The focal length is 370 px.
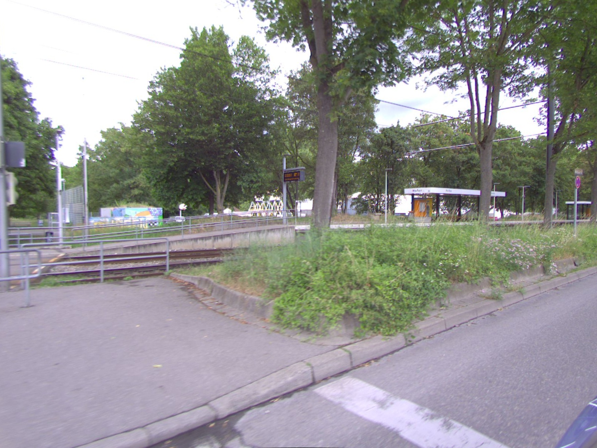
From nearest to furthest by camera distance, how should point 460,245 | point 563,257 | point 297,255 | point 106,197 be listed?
point 297,255 < point 460,245 < point 563,257 < point 106,197

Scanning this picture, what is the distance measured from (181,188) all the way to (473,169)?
3044 centimetres

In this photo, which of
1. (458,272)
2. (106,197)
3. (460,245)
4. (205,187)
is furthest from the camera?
(106,197)

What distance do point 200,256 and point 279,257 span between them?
9.82 meters

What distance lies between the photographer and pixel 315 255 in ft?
17.9

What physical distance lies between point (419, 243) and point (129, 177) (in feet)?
173

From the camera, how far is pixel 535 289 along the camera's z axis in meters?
7.46

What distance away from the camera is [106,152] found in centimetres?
5572

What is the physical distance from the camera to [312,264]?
5.30m

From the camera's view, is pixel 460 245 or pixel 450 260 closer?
pixel 450 260

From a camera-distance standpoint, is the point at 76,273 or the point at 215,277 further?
the point at 76,273

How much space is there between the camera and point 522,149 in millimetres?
48679

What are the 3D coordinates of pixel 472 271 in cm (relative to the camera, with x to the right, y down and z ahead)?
(334, 88, 706)

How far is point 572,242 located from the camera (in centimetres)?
1081

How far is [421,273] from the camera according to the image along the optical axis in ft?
18.6

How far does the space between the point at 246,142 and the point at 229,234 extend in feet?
25.5

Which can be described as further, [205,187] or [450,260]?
[205,187]

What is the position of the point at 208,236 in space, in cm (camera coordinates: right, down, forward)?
(-431, 57, 1782)

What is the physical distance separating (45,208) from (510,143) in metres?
65.9

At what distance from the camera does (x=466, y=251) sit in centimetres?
748

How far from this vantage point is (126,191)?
50.3 m

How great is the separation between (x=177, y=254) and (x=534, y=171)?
2040 inches

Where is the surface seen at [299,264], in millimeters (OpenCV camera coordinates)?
(10, 561, 5405)
